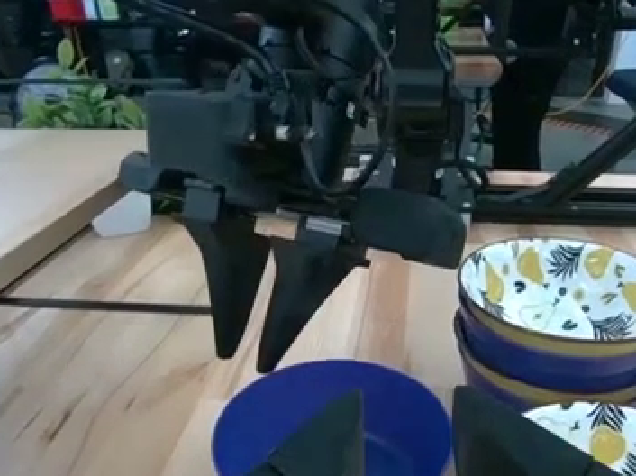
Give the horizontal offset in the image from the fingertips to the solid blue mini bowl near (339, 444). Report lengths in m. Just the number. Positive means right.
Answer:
-0.013
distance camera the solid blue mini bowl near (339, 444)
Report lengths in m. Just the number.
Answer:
0.080
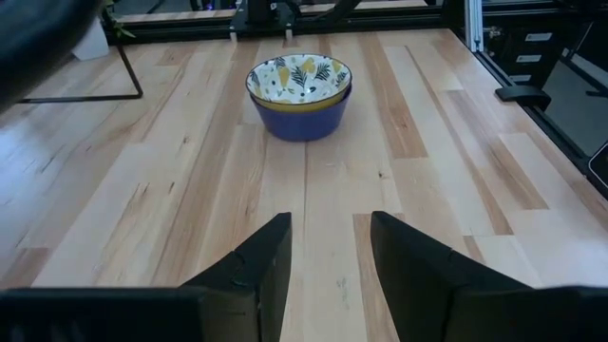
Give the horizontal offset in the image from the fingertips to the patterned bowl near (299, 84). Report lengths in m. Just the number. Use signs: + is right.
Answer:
-0.020
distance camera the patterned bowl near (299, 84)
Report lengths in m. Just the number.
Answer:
0.403
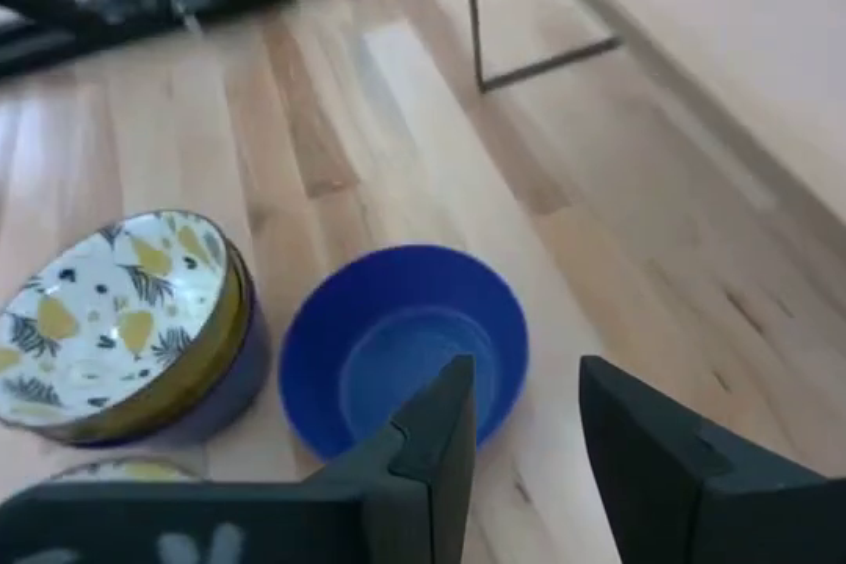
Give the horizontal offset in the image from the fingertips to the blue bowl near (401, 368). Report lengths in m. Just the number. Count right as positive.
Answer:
-0.053
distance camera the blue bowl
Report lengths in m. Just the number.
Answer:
0.283
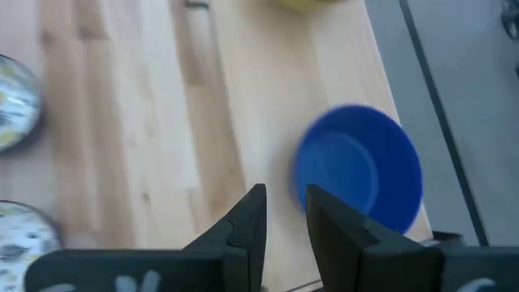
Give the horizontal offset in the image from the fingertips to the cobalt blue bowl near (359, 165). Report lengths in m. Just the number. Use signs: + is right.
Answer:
0.095
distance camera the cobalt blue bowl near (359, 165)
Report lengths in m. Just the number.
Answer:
0.281
